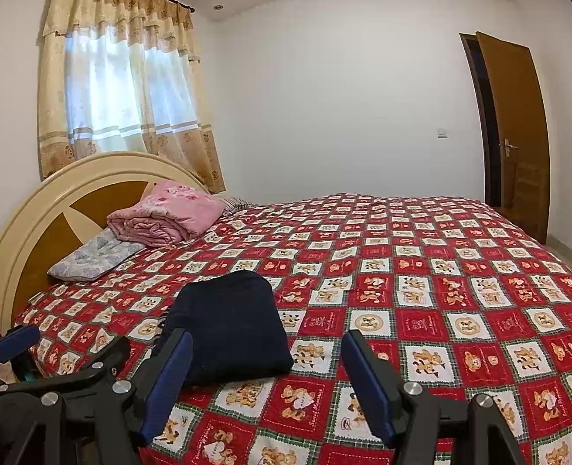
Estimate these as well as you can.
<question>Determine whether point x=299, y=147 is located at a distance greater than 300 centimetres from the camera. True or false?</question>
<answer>false</answer>
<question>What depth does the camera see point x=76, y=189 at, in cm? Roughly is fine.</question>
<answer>about 102 centimetres</answer>
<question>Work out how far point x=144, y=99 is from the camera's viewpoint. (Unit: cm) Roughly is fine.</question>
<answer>about 145 centimetres</answer>
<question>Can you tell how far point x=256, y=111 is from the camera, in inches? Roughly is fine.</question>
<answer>about 93 inches</answer>
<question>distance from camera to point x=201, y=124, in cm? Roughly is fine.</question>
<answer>about 201 centimetres</answer>
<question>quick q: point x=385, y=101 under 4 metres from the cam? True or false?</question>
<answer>true</answer>
